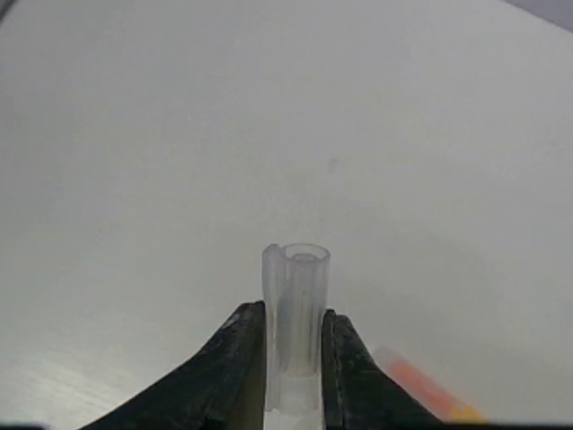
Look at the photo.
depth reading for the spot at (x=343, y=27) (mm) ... 616
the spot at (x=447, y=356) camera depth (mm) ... 505
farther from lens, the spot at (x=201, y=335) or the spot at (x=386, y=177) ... spot at (x=386, y=177)
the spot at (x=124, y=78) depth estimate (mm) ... 550
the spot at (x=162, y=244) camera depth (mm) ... 498
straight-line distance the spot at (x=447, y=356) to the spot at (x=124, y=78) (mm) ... 349
